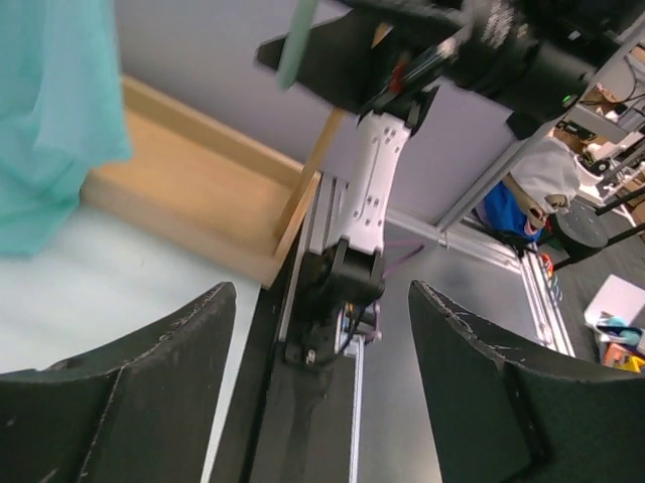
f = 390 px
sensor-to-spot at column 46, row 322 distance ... 0.45 m.
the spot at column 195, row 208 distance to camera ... 0.63 m.
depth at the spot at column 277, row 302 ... 0.59 m.
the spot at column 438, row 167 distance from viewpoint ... 0.76 m.
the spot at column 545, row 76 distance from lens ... 0.25 m.
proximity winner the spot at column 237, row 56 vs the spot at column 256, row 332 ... The spot at column 256, row 332.
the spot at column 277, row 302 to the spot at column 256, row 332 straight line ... 0.06 m.
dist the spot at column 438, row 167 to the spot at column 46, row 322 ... 0.67 m.
